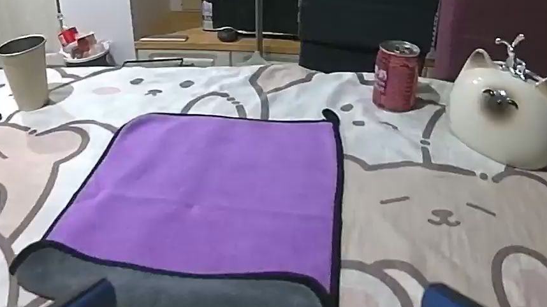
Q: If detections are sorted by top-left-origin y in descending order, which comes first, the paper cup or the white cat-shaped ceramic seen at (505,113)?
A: the white cat-shaped ceramic
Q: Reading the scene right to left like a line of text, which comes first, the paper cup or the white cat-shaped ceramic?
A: the white cat-shaped ceramic
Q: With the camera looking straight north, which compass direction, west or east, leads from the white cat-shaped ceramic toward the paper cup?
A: west
